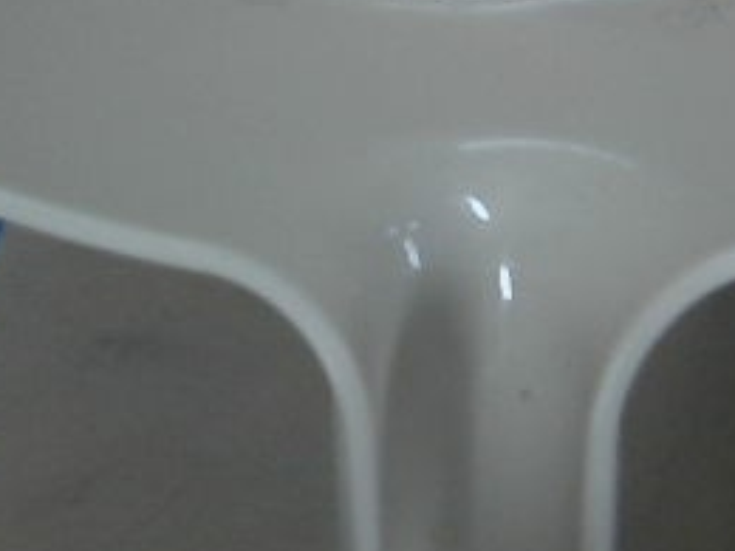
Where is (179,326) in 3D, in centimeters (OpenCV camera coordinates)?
(-4.0, 1.1, 28.4)

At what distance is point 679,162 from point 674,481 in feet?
0.574

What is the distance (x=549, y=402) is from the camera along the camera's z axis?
13.9 cm

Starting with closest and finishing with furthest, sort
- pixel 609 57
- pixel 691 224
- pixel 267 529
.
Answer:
pixel 691 224, pixel 609 57, pixel 267 529

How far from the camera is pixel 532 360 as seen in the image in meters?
0.140

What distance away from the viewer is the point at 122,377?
28.7 cm

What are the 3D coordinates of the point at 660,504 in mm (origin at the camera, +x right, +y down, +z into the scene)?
(67, 53, 305)

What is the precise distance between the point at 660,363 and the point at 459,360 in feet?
0.537

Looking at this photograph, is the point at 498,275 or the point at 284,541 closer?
the point at 498,275

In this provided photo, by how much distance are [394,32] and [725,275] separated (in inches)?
2.22

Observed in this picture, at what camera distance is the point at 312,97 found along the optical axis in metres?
0.155

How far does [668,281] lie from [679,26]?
4.0 centimetres

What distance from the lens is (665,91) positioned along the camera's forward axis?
0.151 meters

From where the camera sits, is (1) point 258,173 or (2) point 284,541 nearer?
(1) point 258,173

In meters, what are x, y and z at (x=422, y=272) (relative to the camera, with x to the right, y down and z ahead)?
(0.006, 0.000, 0.144)

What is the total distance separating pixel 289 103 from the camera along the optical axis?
153 millimetres

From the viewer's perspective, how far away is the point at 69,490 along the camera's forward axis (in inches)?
11.58

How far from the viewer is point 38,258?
0.278m

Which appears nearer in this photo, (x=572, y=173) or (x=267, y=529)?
(x=572, y=173)

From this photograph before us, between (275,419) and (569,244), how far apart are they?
0.520 ft

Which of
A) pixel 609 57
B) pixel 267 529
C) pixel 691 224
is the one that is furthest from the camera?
pixel 267 529

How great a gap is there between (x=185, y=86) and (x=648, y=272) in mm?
56

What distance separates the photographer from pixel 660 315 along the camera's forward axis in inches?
5.32
